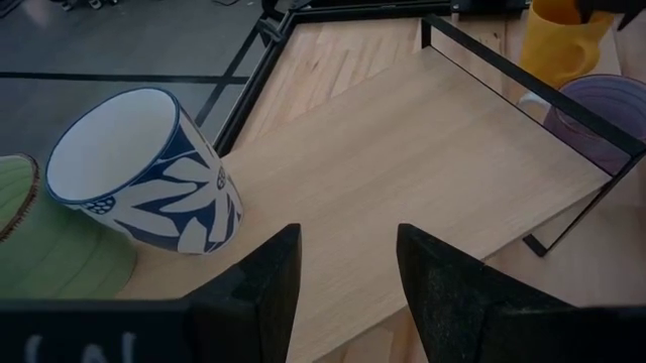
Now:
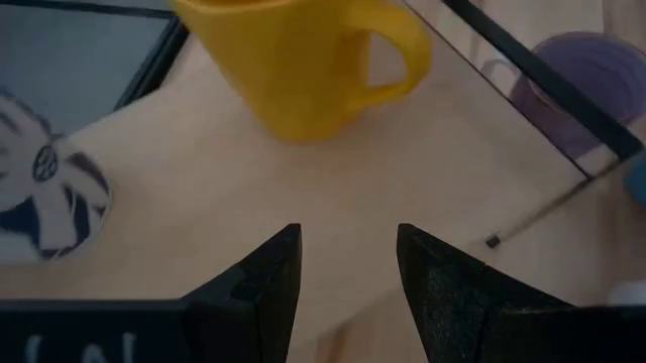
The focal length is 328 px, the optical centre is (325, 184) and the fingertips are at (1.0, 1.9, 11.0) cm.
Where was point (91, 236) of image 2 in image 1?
[233, 235]
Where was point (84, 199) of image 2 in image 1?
[233, 206]
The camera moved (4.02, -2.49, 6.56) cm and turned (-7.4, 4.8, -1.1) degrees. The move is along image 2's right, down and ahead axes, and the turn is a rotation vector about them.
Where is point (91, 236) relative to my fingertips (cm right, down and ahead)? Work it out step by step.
In image 1: (233, 235)
Lens distortion: small
With the camera's turn undone = (233, 235) rotated by (7.4, -4.8, 1.1) degrees = (203, 191)
Disparity in x = 203 - 91 = 112 px
Pixels from centre = 203 - 325 = -122 px
Depth = (focal length * move right - pixels from centre * move ahead) / disparity = (328 * 4.02 - (-122) * 6.56) / 112 = (1318.56 - (-800.32)) / 112 = 2118.88 / 112 = 18.9 cm
Right of the camera: about -13.7 cm
Down from the camera: about 3.0 cm
Offset = (right, down, depth) - fingertips = (-13.7, 3.0, 18.9) - (1.0, 1.9, 11.0) = (-14.7, 1.1, 7.9) cm
Would closing now pinch that exact spot? no
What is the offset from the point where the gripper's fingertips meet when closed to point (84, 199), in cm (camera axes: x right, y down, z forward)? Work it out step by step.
In image 1: (233, 206)
Lens distortion: small
With the camera's turn undone = (233, 206) rotated by (7.4, -4.8, 1.1) degrees = (203, 161)
Disparity in x = 203 - 84 = 119 px
Pixels from centre = 203 - 325 = -122 px
Depth = (focal length * move right - pixels from centre * move ahead) / disparity = (328 * 4.02 - (-122) * 6.56) / 119 = (1318.56 - (-800.32)) / 119 = 2118.88 / 119 = 17.8 cm
Right of the camera = (x - centre x) * depth / focal length = (84 - 325) * 17.8 / 328 = -13.1 cm
Down from the camera = (y - centre y) * depth / focal length = (199 - 184) * 17.8 / 328 = 0.8 cm
Offset = (right, down, depth) - fingertips = (-13.1, 0.8, 17.8) - (1.0, 1.9, 11.0) = (-14.1, -1.1, 6.8) cm
Would closing now pinch that exact spot? no
